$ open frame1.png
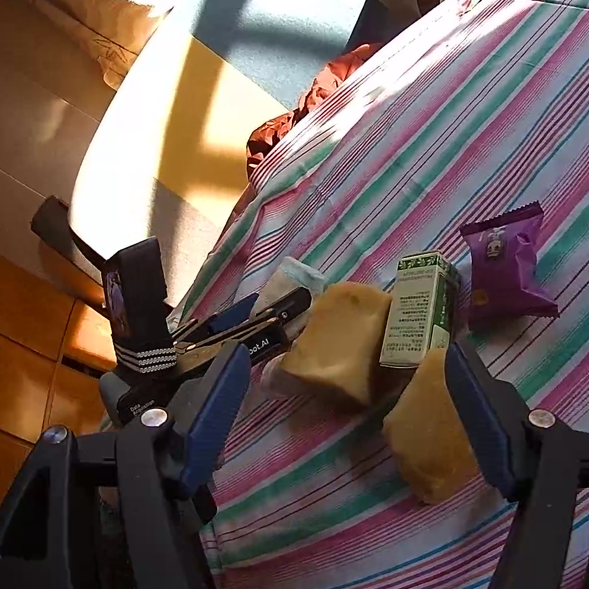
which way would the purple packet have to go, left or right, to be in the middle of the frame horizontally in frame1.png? Left.
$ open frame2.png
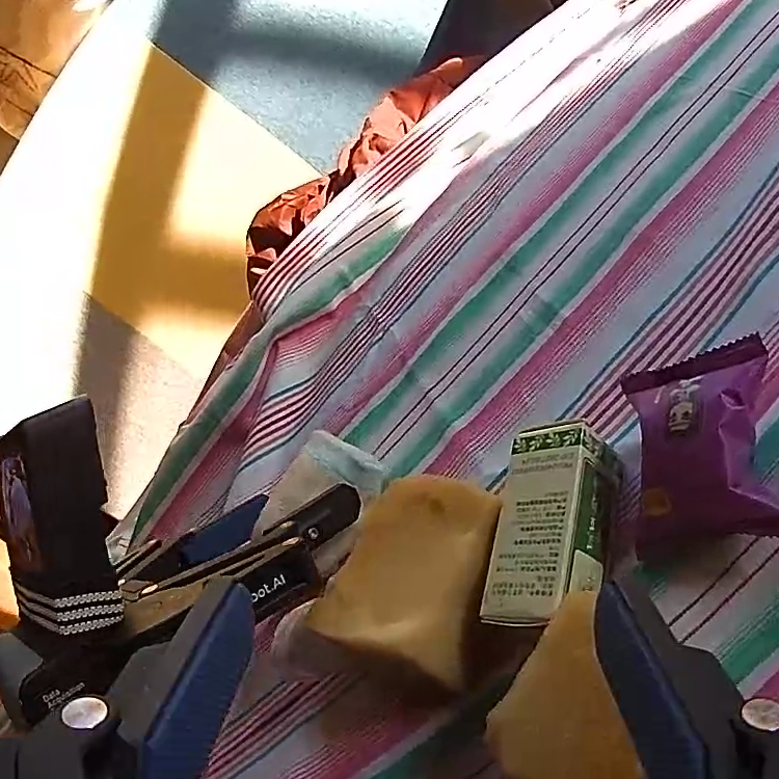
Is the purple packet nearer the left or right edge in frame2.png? Right.
